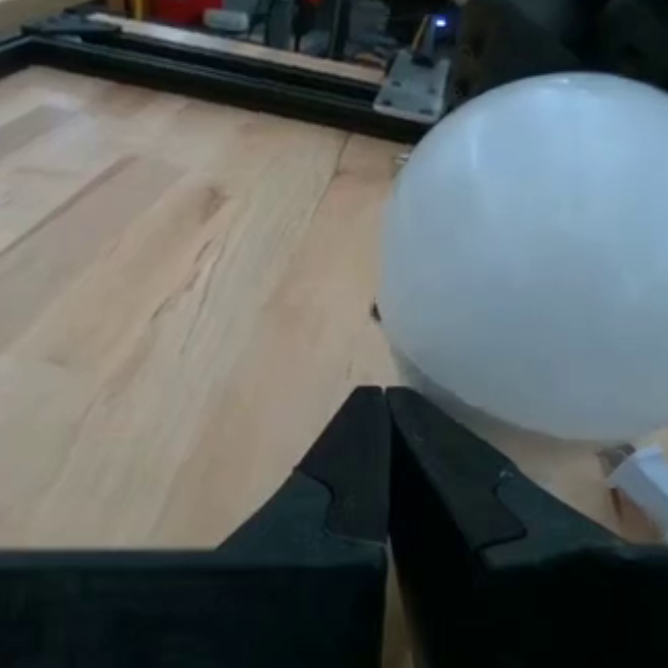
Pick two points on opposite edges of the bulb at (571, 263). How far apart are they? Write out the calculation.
Real size ≈ 5.3 cm
Edge pixels: (531, 427), (618, 78)
Size in the image = √((618 - 531)² + (427 - 78)²) = 360 px
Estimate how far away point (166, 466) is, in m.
0.227
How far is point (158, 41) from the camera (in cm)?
56.6
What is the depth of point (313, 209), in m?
0.399
